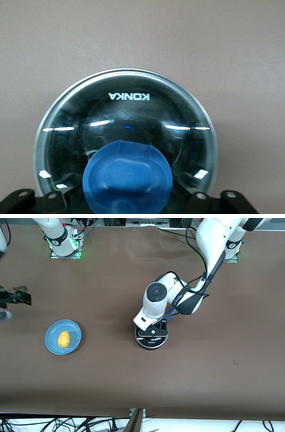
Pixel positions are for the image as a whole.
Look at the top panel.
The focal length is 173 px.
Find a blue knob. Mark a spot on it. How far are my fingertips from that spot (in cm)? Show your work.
Where the fingertips would meet: pixel (133, 174), depth ~ 16.4 cm
Blue knob: pixel (127, 176), depth ~ 12.8 cm
Forward = object depth - fingertip depth = 12.8 - 16.4 = -3.6 cm
Right of the fingertips ~ -0.2 cm
Down from the fingertips ~ -1.2 cm
Total distance = sqrt(forward**2 + right**2 + down**2) = sqrt((-3.6)**2 + (-0.2)**2 + (-1.2)**2) = 3.8 cm
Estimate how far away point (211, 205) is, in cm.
10.0
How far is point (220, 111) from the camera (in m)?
0.268
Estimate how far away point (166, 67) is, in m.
0.261
